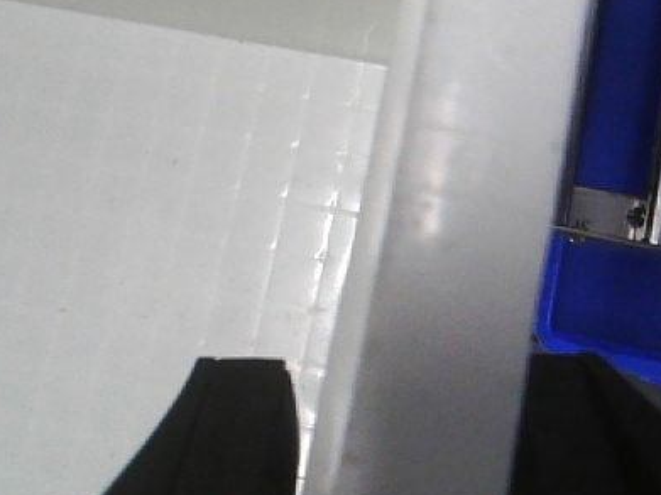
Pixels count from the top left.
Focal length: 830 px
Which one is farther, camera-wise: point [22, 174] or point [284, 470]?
Point [22, 174].
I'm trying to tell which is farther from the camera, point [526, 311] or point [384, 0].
Point [384, 0].
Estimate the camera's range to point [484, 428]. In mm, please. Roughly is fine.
81 mm.
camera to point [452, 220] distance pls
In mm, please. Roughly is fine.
85 mm.
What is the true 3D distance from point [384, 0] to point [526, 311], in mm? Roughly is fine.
203 mm.
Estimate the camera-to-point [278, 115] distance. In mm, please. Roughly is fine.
316 mm.
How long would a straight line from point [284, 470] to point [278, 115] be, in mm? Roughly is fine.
232 mm.
